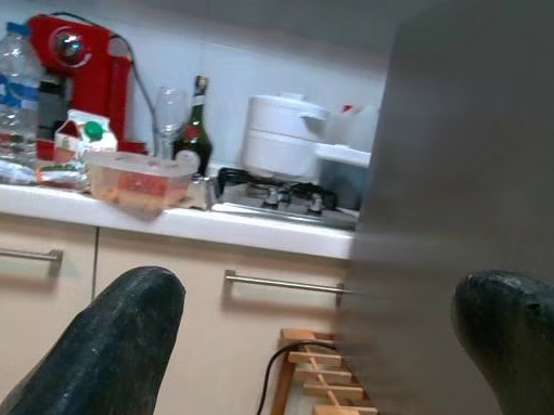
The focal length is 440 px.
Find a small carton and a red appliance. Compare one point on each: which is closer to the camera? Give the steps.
Small carton: pixel (86, 130), depth ≈ 66.5 cm
Red appliance: pixel (81, 67), depth ≈ 85.2 cm
Compare the depths: 66.5 < 85.2
Closer: small carton
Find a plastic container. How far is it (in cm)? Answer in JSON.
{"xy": [16, 69], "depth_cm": 62.6}
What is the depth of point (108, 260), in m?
0.62
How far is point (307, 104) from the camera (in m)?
0.91
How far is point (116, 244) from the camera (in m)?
0.62
